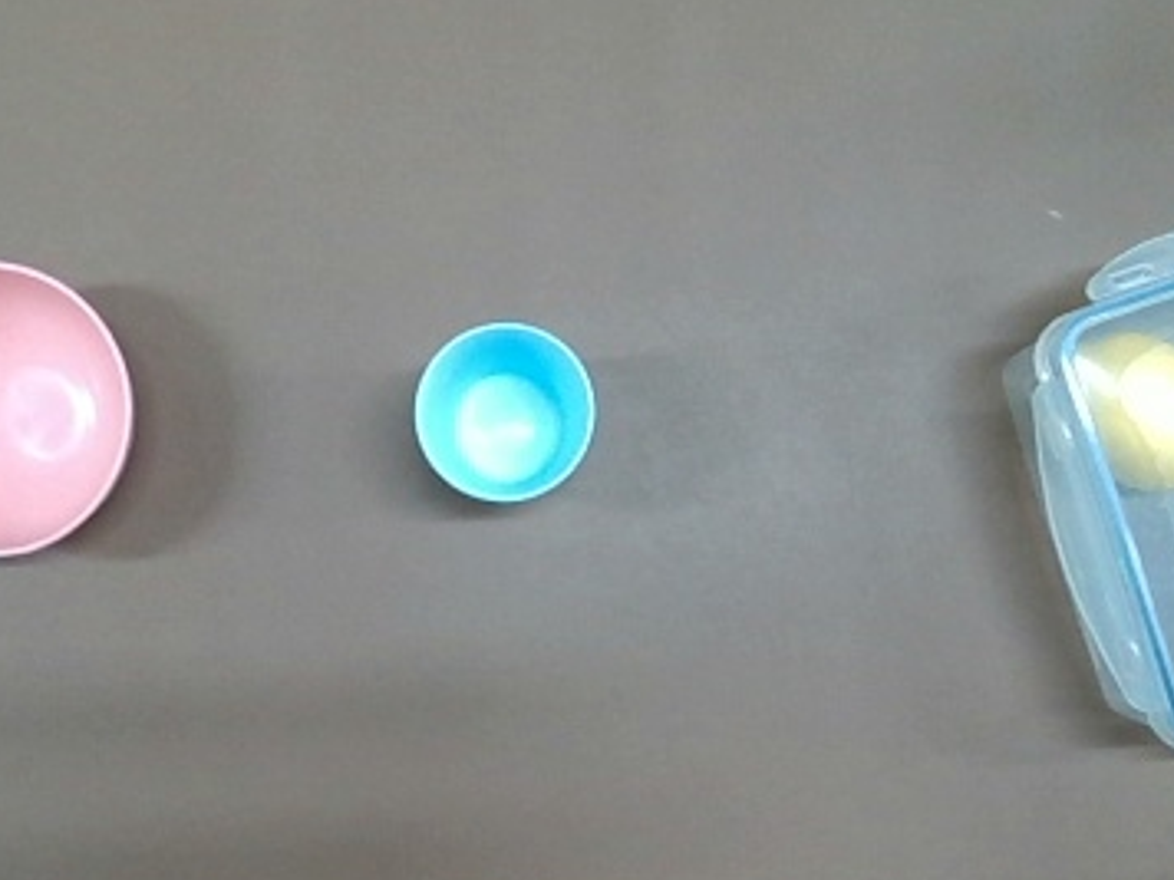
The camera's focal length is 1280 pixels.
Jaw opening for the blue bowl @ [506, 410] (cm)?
~8.3 centimeters
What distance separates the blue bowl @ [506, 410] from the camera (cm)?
~62.6 centimeters
